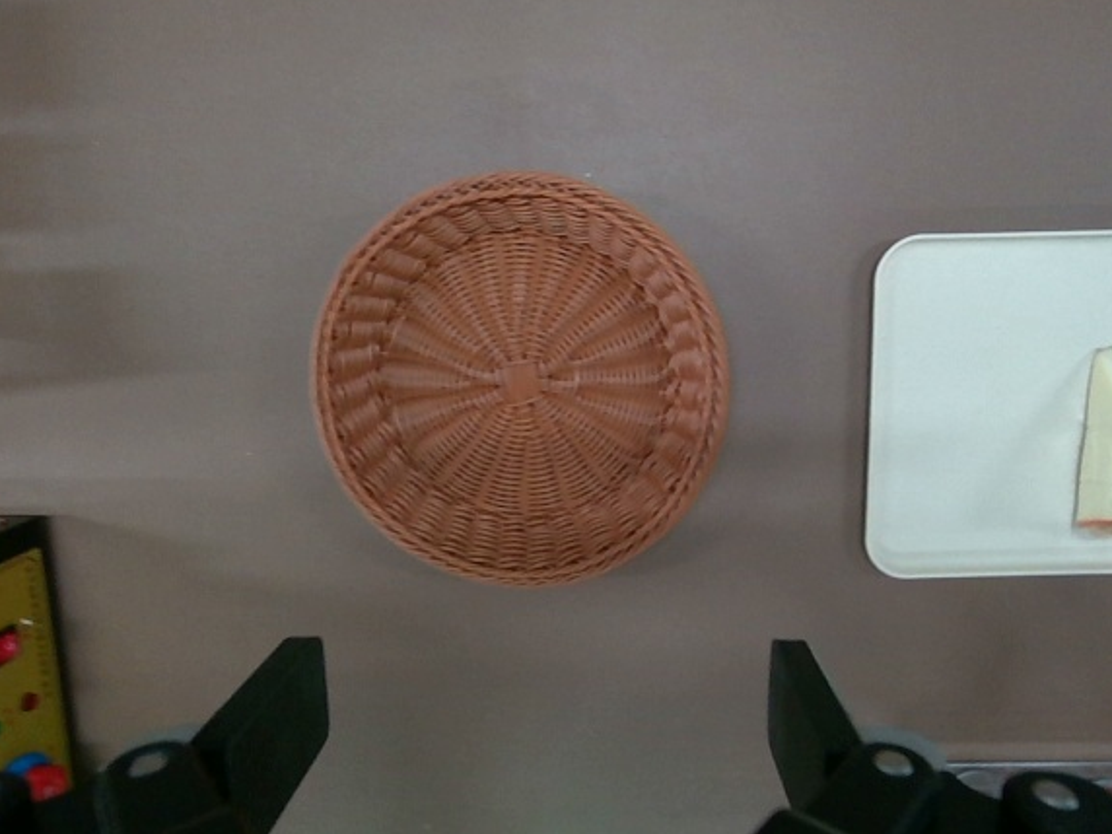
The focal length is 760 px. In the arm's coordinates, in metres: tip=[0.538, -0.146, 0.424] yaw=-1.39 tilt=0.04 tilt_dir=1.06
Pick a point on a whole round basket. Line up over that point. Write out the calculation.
Whole round basket: at (521, 378)
Going straight down, the gripper lands at: (606, 401)
Error right in the picture ~ -0.063 m
Error up in the picture ~ 0.019 m
Picture right, in the arm's axes = (cos(yaw), sin(yaw)) = (cos(-1.39), sin(-1.39)) = (0.180, -0.984)
Picture up, in the arm's axes = (-sin(yaw), cos(yaw)) = (0.984, 0.180)
Move = error right * picture right + error up * picture up = -0.063 * (0.180, -0.984) + 0.019 * (0.984, 0.180) = (0.007, 0.065) m
New position = tip + move = (0.538, -0.146) + (0.007, 0.065) = (0.545, -0.081) m
Length of the move = sqrt(0.007**2 + 0.065**2) = 0.065 m
Already lined up (within 0.02 m)? 0.065 >= 0.02, so no
